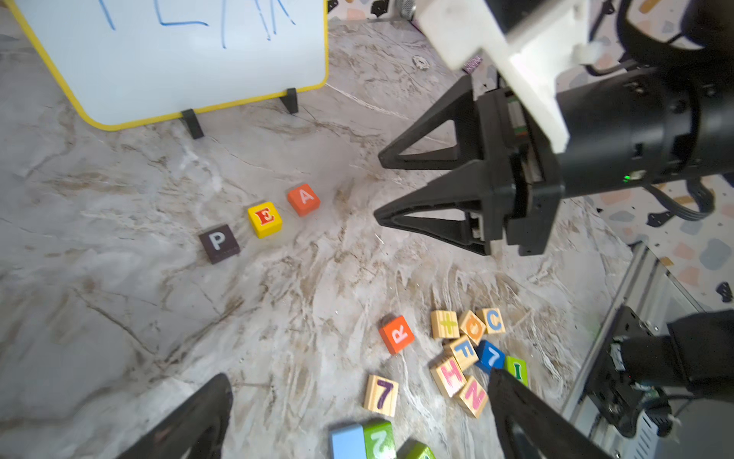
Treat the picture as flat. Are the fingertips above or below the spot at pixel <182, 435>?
The fingertips appear above the spot at pixel <182, 435> in the picture.

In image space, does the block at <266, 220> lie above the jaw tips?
Yes.

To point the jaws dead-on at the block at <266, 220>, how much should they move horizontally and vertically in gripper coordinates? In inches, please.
Shift 4.3 inches to the left and 1.0 inches down.

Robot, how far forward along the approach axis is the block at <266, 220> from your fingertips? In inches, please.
I'd say 8.0 inches.

